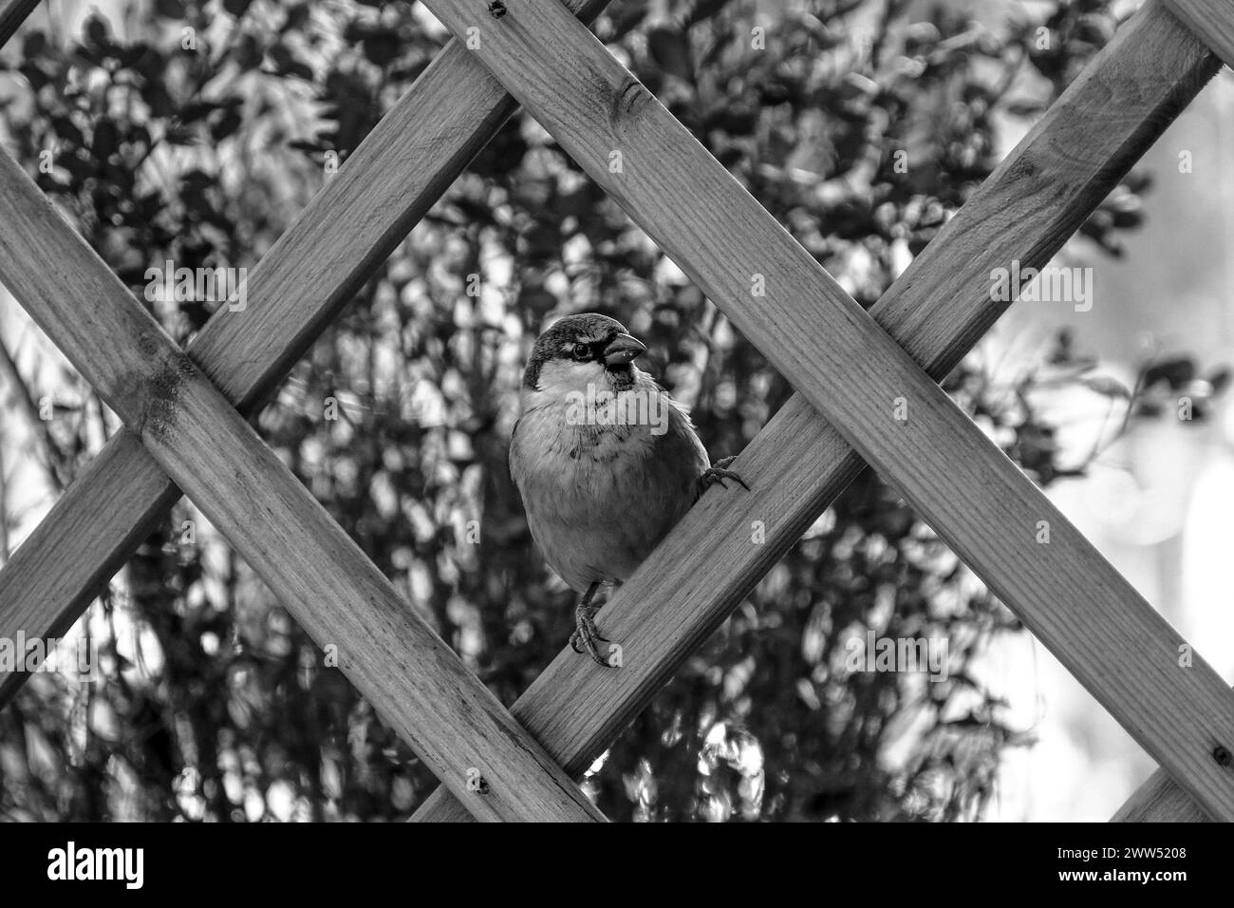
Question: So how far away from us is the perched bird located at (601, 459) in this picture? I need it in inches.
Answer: About 26.9 inches

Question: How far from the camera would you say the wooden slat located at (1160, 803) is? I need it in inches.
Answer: About 21.1 inches

